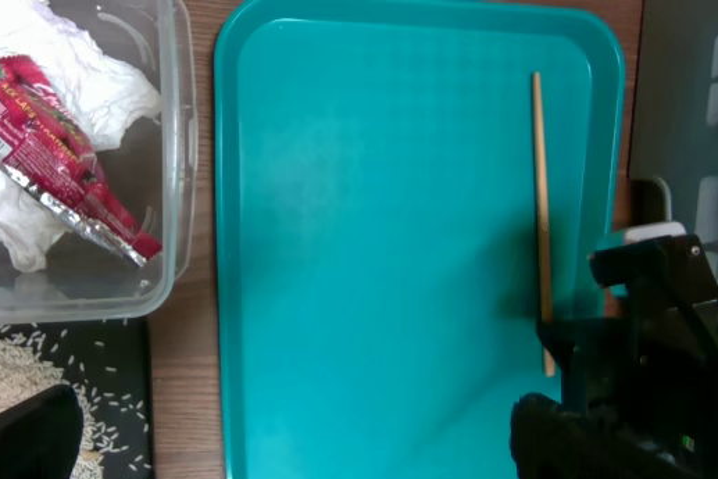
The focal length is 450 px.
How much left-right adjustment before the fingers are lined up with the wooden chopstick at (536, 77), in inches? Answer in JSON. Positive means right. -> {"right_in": 7.0}
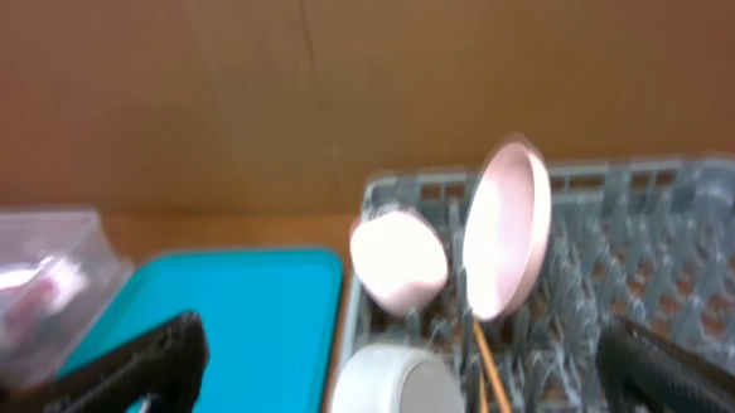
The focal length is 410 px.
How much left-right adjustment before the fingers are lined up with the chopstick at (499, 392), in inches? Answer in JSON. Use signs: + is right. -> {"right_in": 3.5}
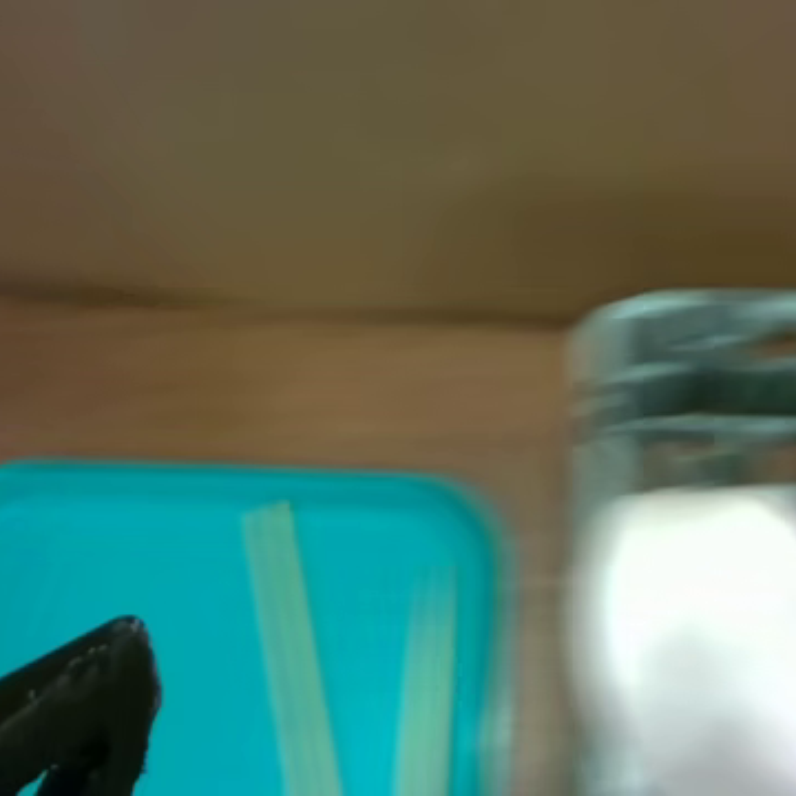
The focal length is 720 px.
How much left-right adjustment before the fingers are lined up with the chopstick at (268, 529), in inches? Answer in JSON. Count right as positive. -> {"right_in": -4.6}
